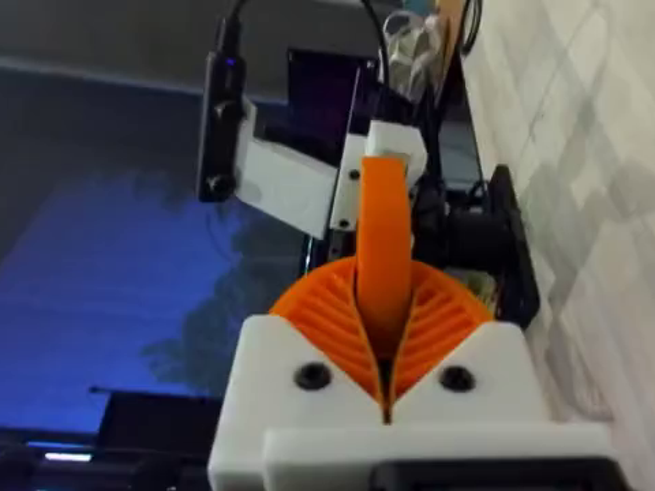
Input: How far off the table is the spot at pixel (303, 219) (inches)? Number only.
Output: 8.5
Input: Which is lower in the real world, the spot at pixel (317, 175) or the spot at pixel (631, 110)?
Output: spot at pixel (631, 110)
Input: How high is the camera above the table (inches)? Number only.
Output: 7.6
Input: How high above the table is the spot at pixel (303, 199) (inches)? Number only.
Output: 8.5
